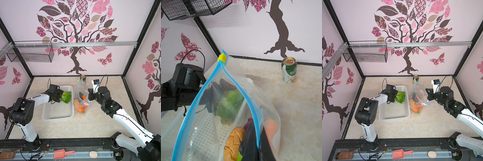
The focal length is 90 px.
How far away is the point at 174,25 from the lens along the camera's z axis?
638mm

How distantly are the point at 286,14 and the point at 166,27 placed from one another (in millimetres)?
684

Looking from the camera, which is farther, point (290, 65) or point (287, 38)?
point (287, 38)

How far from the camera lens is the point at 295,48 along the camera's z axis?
1.557ft

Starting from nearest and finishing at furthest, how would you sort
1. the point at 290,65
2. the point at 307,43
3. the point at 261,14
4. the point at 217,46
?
the point at 290,65 < the point at 307,43 < the point at 261,14 < the point at 217,46

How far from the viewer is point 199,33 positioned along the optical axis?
0.754 m

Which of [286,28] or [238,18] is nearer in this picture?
[286,28]

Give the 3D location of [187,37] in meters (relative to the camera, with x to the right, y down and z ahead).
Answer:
(-0.364, -0.283, 0.702)

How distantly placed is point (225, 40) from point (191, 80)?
52.2cm

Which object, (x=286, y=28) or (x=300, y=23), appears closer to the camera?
(x=300, y=23)

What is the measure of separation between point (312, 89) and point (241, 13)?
527mm

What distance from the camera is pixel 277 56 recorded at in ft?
1.874

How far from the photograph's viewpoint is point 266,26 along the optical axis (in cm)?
48.6

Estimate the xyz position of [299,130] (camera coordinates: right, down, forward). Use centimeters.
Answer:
(20.4, 16.4, 29.9)

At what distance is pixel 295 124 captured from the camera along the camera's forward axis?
1.024ft

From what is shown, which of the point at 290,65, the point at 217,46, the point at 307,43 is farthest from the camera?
the point at 217,46

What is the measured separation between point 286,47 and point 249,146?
554 millimetres

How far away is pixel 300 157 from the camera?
0.260 meters

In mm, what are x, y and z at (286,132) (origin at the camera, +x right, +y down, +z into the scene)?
(163, 174, 312)

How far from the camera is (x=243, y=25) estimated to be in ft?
1.851

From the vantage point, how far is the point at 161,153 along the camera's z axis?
36.6 centimetres

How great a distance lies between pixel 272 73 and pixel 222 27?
1.521 ft

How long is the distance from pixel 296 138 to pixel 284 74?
0.762ft
